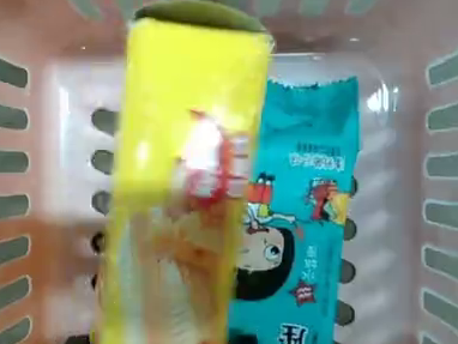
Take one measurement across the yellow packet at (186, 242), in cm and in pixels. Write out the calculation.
True span: about 3.1 cm
Edges: (107, 232), (239, 249)
Span in the image = sqrt((239 - 107)^2 + (249 - 232)^2) = 133 px
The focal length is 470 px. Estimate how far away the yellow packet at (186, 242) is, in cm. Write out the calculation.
Distance = focal length * true span / span in the image = 470 * 3.1 / 133 = 11.0 cm
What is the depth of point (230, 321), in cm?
16.3
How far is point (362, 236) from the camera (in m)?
0.196
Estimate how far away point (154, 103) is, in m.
0.103
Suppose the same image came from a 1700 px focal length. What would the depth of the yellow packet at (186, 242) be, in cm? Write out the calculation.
Distance = focal length * true span / span in the image = 1700 * 3.1 / 133 = 39.6 cm
